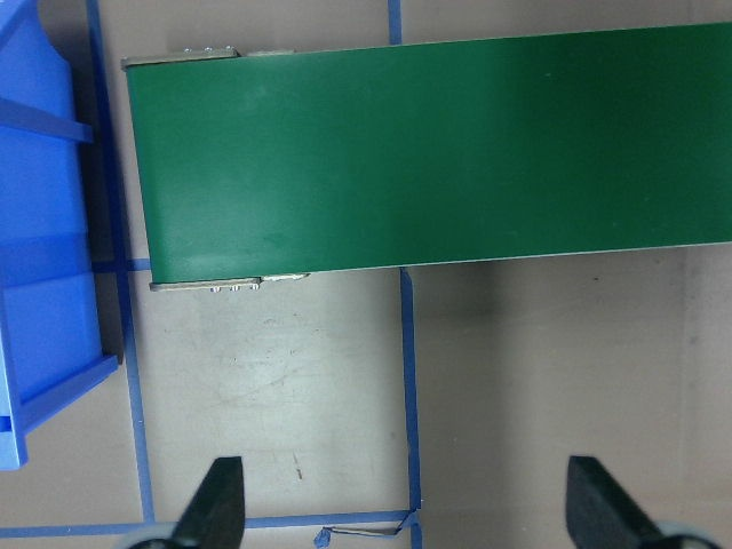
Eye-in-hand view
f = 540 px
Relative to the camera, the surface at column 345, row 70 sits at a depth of 37.4 cm.
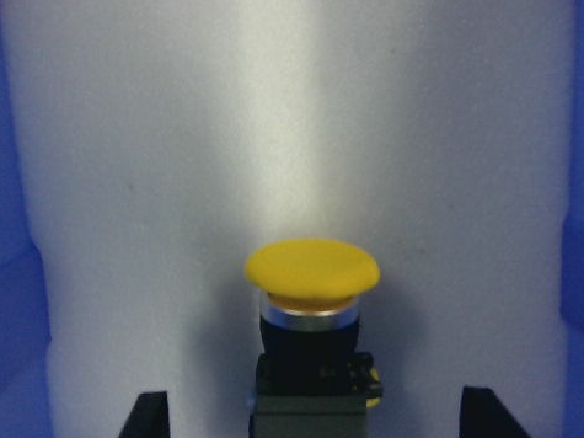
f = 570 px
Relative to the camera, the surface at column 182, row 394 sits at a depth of 19.6 cm.
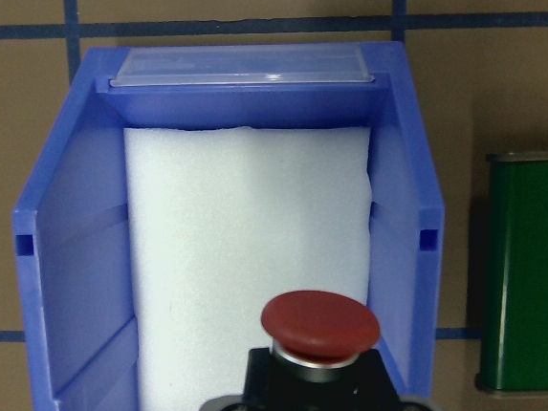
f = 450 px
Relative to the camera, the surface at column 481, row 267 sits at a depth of 34.9 cm.
